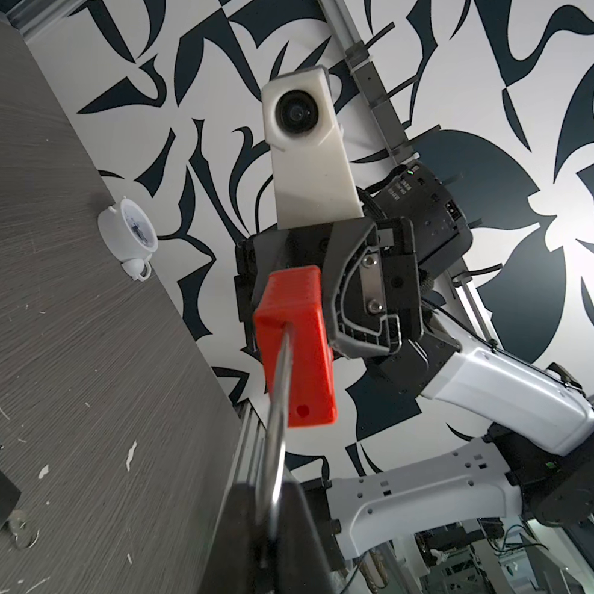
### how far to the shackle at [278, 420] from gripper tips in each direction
right 0.5 cm, up 1.5 cm, forward 1.2 cm

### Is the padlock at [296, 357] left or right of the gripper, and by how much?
right 1.2 cm

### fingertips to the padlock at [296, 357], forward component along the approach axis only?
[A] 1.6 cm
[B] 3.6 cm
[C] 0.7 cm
[B]

